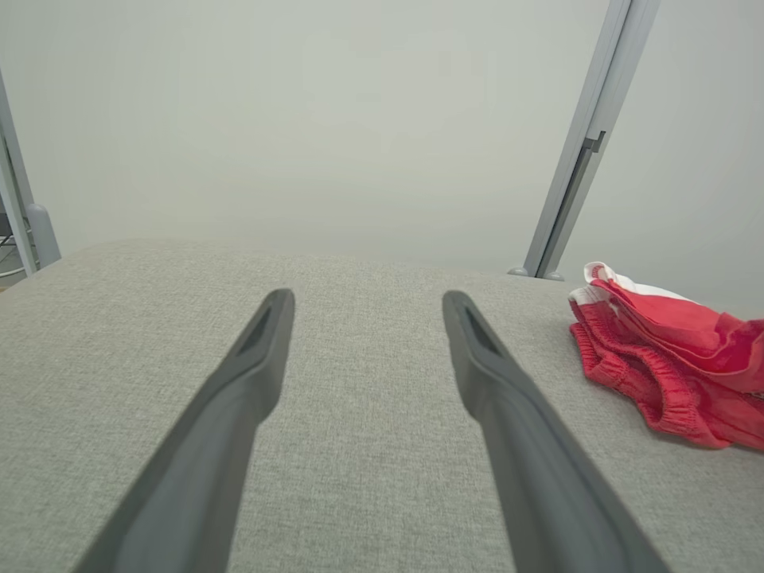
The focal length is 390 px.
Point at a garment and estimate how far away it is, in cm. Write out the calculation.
Position in the image: (707, 359)
Edges: (711, 448), (747, 320)
Size in pixels = sqrt((747 - 711)^2 + (448 - 320)^2) = 133 px
Actual size: about 8.2 cm
Distance from the camera = focal length * actual size / size in pixels = 390 * 8.2 / 133 = 24.0 cm
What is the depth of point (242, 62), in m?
0.624
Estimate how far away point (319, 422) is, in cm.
23.2
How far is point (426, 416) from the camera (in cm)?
24.2
